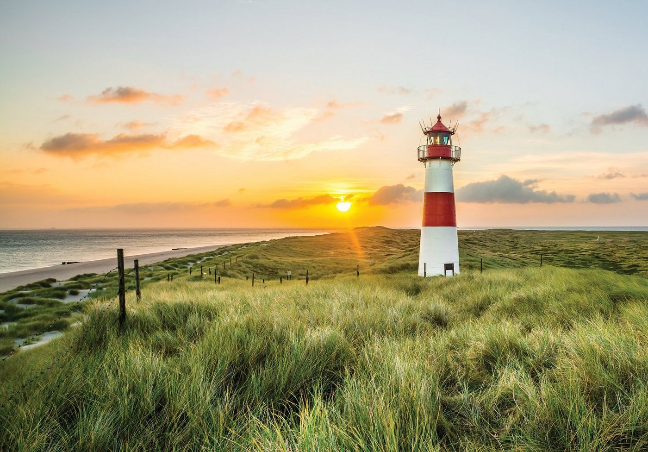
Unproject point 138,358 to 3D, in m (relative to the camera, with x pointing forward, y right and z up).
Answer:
(3.34, -1.95, -1.40)

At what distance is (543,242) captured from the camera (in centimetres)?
6469

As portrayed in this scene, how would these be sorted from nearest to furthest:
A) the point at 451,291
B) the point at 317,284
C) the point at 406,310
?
the point at 406,310, the point at 451,291, the point at 317,284

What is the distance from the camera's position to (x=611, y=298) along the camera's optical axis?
686 centimetres

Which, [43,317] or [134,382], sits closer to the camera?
[134,382]

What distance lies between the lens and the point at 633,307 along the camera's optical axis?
564cm

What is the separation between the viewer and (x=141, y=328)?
207 inches

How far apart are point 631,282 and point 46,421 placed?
11.7m

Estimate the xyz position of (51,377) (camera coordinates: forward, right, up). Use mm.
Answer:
(3189, -2745, -1528)

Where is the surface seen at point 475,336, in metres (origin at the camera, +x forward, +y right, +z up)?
(4.40, 2.10, -1.53)

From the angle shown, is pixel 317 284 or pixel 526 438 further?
pixel 317 284

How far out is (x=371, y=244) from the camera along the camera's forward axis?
241 ft

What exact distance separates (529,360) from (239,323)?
365 cm

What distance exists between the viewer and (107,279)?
23.4m

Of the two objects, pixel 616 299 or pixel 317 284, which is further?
pixel 317 284

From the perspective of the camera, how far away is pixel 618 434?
2193mm

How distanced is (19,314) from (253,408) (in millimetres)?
14489

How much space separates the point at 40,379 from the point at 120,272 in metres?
2.66

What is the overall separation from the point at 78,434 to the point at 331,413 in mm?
1983

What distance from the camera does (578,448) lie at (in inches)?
82.7

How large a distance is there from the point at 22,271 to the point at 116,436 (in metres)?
52.8

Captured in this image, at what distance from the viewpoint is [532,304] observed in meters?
6.96

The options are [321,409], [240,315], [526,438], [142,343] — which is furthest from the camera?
[240,315]
